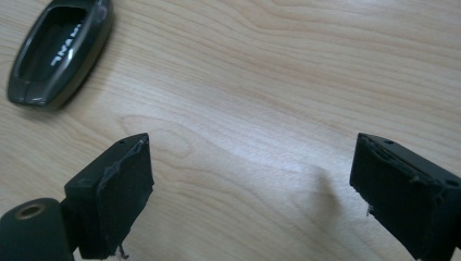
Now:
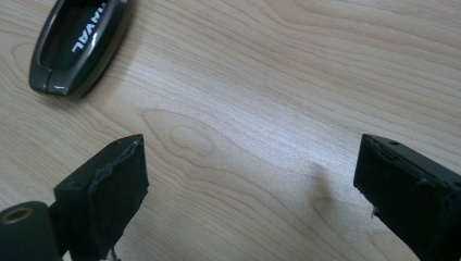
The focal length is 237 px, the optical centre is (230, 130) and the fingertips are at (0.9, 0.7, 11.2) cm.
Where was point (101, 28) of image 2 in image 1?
[79, 41]
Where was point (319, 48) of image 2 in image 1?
[291, 49]
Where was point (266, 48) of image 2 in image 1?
[240, 52]
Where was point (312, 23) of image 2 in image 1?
[283, 27]
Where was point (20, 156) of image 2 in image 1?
out of view
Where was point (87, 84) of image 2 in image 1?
[65, 94]
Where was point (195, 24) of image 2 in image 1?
[171, 35]
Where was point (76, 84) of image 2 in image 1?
[54, 94]
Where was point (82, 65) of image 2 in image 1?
[59, 76]
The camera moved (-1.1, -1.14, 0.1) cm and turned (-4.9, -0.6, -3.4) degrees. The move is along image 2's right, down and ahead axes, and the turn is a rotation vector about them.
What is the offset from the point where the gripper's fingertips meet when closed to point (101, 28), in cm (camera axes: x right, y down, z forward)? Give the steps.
In image 1: (79, 41)
Lens distortion: small
Corrected for the turn = (79, 41) rotated by (4.9, 0.6, 3.4) degrees = (83, 9)
Shift in y = 9 - 28 = -19 px
Pixels from centre = 9 - 130 = -121 px
Depth = (focal length * move down - pixels from centre * move ahead) / shift = (237 * (-1.14) - (-121) * 0.1) / (-19) = (-270.18 - (-12.1)) / (-19) = -258.08 / (-19) = 13.6 cm
Right of the camera = (x - centre x) * depth / focal length = (101 - 230) * 13.6 / 237 = -7.4 cm
Down from the camera = (y - centre y) * depth / focal length = (28 - 130) * 13.6 / 237 = -5.9 cm
Offset = (right, down, depth) - fingertips = (-7.4, -5.9, 13.6) - (0.9, 0.7, 11.2) = (-8.3, -6.6, 2.4) cm
If I closed now, would that point be between the fingertips? no
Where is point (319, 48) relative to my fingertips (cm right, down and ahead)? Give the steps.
In image 1: (291, 49)
Lens distortion: small
Corrected for the turn = (291, 49) rotated by (4.9, 0.6, 3.4) degrees = (301, 29)
Shift in y = 29 - 48 = -19 px
Pixels from centre = 29 - 130 = -101 px
Depth = (focal length * move down - pixels from centre * move ahead) / shift = (237 * (-1.14) - (-101) * 0.1) / (-19) = (-270.18 - (-10.1)) / (-19) = -260.08 / (-19) = 13.7 cm
Right of the camera = (x - centre x) * depth / focal length = (319 - 230) * 13.7 / 237 = 5.1 cm
Down from the camera = (y - centre y) * depth / focal length = (48 - 130) * 13.7 / 237 = -4.7 cm
Offset = (right, down, depth) - fingertips = (5.1, -4.7, 13.7) - (0.9, 0.7, 11.2) = (4.2, -5.4, 2.5) cm
If I closed now, would that point be between the fingertips? no
